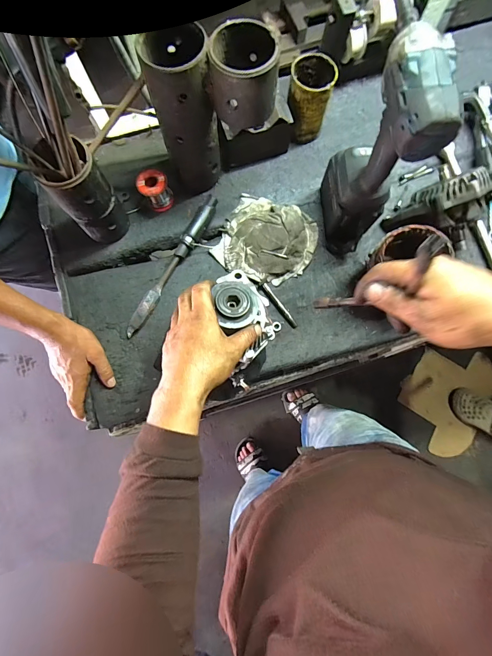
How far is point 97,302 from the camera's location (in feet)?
1.818

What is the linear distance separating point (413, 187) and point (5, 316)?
2.311 feet

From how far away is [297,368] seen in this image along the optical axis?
22.15 inches

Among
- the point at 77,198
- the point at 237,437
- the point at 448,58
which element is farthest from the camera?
the point at 237,437

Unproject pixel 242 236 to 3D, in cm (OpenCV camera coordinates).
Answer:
(-0.6, -16.5, 57.1)

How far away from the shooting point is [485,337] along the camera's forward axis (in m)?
0.259

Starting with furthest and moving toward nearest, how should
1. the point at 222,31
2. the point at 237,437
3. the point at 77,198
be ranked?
the point at 237,437 > the point at 77,198 > the point at 222,31

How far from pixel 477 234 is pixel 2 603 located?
66.48 inches

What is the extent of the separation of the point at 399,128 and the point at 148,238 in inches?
16.77

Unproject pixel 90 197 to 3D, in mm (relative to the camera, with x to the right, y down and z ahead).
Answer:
(-221, -186, 452)

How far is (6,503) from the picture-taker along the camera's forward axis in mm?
1143

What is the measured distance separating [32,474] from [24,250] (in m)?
0.924

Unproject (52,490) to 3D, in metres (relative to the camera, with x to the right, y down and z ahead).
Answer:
(-0.735, 0.618, 1.202)

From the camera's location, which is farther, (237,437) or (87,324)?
(237,437)

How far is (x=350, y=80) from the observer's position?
2.037 ft

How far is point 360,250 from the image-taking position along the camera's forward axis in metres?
0.575

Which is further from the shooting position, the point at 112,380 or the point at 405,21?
the point at 112,380

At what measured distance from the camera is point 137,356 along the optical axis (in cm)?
55.3

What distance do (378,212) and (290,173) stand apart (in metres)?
0.189

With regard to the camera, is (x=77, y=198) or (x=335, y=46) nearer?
(x=77, y=198)

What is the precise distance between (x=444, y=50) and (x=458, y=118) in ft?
0.244

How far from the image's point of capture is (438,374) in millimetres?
1247

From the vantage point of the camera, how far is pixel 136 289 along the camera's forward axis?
22.24 inches
